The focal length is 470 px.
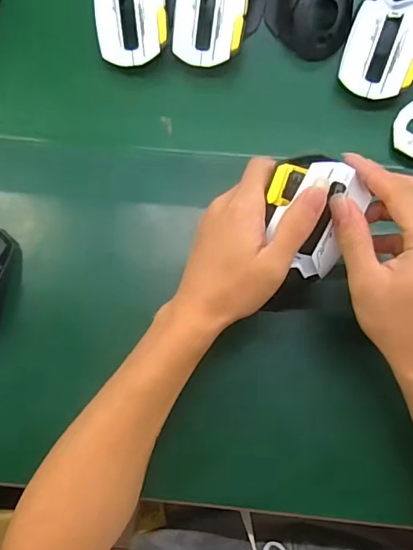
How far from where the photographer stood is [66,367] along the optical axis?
40.9 centimetres

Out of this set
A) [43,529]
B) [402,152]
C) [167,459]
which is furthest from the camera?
[402,152]

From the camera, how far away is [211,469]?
1.231ft

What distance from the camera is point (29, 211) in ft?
1.425

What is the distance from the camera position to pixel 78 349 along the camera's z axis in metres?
0.415

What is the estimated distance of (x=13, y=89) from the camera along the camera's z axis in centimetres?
45.6

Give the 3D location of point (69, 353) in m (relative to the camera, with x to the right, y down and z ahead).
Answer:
(-0.122, 0.071, 0.413)

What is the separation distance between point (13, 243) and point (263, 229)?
0.742 ft

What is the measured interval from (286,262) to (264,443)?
0.534 feet

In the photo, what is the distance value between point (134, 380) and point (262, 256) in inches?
4.93

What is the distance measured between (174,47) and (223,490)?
384 millimetres

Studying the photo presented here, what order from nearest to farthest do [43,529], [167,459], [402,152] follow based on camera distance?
[43,529] → [167,459] → [402,152]

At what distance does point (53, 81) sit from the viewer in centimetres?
45.5

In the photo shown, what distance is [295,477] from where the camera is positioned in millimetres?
374

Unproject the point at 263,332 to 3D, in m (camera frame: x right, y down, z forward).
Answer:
(0.049, 0.050, 0.397)

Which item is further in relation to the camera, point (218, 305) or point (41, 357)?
point (41, 357)

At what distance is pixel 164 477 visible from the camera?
0.367 metres

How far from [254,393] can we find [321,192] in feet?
0.575

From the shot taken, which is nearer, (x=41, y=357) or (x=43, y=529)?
(x=43, y=529)

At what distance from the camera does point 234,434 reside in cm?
38.5

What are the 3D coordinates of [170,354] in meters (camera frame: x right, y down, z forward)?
(-0.026, 0.057, 0.327)

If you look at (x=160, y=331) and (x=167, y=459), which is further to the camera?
(x=167, y=459)

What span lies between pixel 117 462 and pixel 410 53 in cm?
40.5
